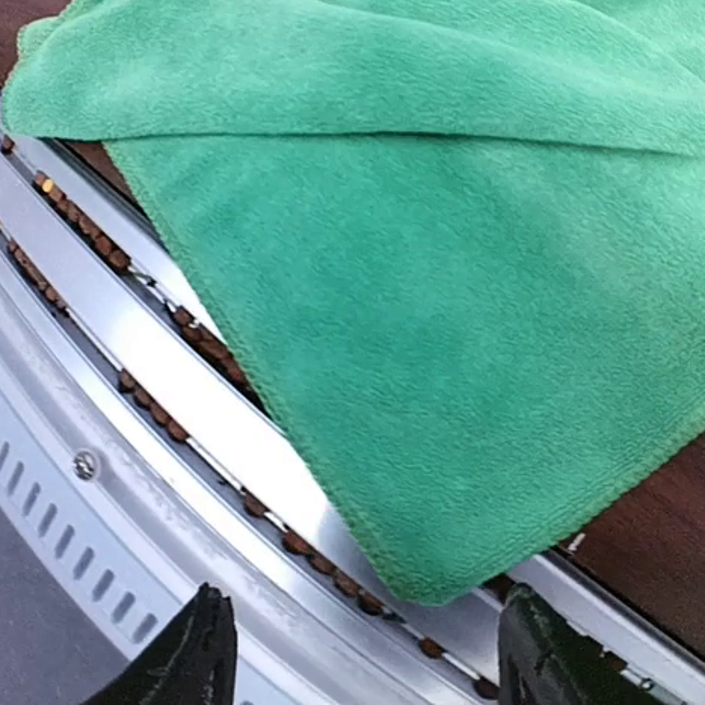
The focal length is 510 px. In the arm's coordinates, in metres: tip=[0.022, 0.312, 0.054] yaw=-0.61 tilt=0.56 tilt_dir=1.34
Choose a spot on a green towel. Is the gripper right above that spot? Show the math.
Green towel: pixel (485, 225)
Where the gripper would land: (398, 554)
Gap right in the image ~ 0.026 m
Gap up in the image ~ 0.090 m
Image right, in the arm's axes = (cos(yaw), sin(yaw)) = (cos(-0.61), sin(-0.61)) = (0.820, -0.573)
Image up, in the arm's axes = (-sin(yaw), cos(yaw)) = (0.573, 0.820)
Move = gap right * image right + gap up * image up = 0.026 * (0.820, -0.573) + 0.090 * (0.573, 0.820) = (0.073, 0.059) m
Target = tip + move = (0.022, 0.312) + (0.073, 0.059) = (0.095, 0.371) m
Distance to move = sqrt(0.073**2 + 0.059**2) = 0.094 m
Lined up (within 0.02 m)? 0.094 >= 0.02, so no
